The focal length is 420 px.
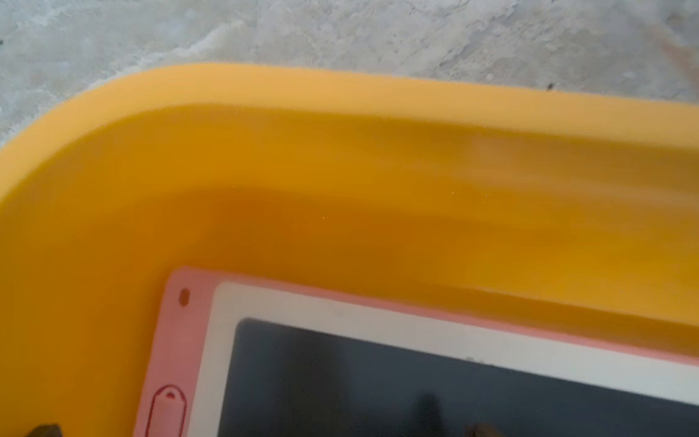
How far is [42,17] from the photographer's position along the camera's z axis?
14.2 centimetres

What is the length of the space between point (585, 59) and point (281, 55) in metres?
0.106

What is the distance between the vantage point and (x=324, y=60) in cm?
15.2

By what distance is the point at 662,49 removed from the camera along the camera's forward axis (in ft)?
0.546

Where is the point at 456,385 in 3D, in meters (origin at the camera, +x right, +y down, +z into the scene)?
(0.029, 0.044, 0.129)

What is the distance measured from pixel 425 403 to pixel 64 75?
0.534 ft

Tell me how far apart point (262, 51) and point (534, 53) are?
9.6 cm

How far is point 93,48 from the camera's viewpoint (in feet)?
0.467

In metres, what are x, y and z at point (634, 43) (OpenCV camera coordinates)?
(0.095, -0.057, 0.166)

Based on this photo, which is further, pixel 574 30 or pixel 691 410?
pixel 574 30

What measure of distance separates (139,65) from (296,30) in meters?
0.060

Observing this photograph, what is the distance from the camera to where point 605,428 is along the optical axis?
13.1 cm

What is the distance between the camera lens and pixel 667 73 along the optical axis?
6.49 inches

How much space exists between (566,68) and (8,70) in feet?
0.673

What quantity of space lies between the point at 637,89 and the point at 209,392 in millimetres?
168

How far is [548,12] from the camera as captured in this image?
16.5 centimetres

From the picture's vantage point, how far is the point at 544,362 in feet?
0.436

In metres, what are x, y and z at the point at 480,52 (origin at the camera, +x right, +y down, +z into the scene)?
(0.044, -0.055, 0.159)

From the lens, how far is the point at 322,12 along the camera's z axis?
15.6 centimetres
